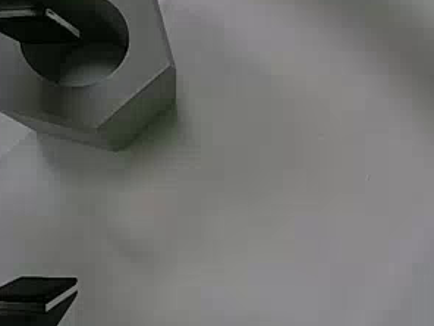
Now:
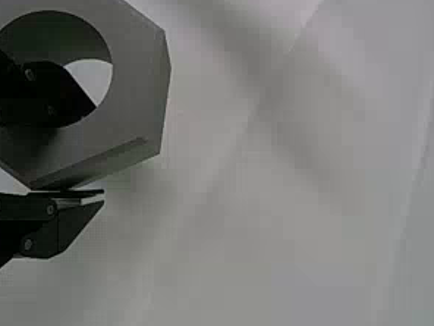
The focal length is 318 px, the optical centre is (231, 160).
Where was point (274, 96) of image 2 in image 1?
out of view
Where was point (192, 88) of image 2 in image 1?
[385, 140]
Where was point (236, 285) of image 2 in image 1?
out of view
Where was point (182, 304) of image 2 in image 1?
out of view
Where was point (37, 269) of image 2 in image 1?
out of view
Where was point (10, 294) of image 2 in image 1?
out of view
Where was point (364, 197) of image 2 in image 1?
out of view
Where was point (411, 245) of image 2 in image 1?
out of view
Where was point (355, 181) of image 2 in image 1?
out of view
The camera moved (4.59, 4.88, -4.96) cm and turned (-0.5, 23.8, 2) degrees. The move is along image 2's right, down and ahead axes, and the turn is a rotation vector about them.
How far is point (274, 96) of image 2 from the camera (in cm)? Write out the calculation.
In image 1: out of view, so can't triangulate
Depth ~ 34.7 cm
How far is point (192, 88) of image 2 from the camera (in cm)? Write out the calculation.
In image 1: (385, 140)
Lens distortion: small
Without the rotation = (385, 140) rotated by (0.5, -23.8, -2) degrees = (242, 137)
Parallax in x = 242 - 192 = 50 px
Pixels from centre = 242 - 231 = 11 px
Depth = (focal length * move right - pixels from centre * move ahead) / parallax = (318 * 4.59 - 11 * (-4.96)) / 50 = (1459.62 - (-54.56)) / 50 = 1514.18 / 50 = 30.3 cm
